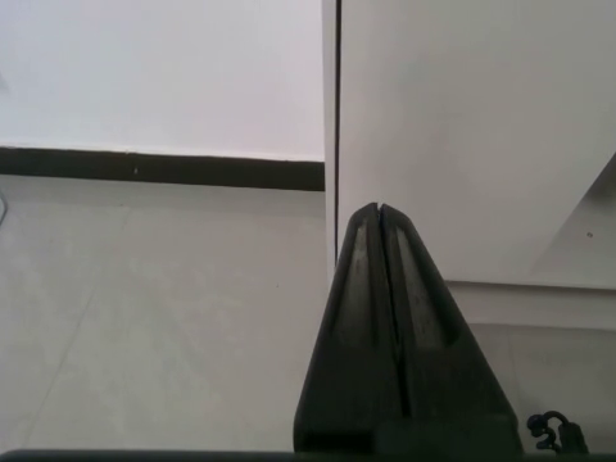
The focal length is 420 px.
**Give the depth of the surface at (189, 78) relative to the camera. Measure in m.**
roughly 0.708 metres

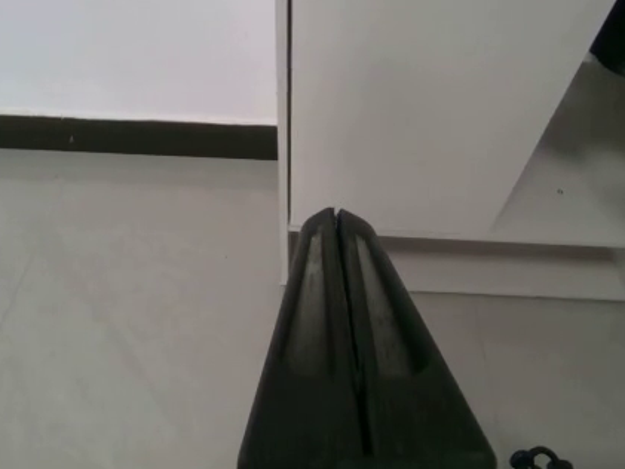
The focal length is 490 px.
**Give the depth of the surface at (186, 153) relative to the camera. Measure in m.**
roughly 0.905 metres

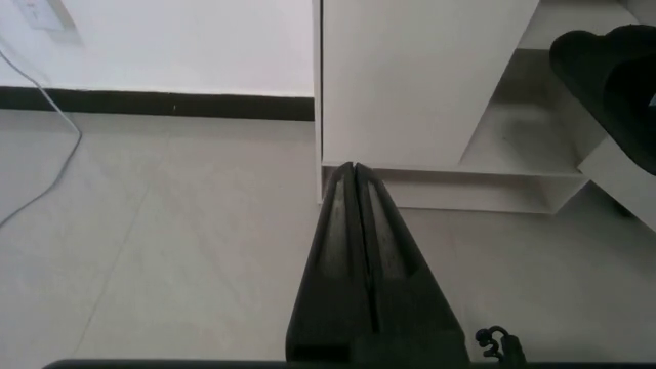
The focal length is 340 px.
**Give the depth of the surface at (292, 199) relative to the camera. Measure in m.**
roughly 0.790 metres

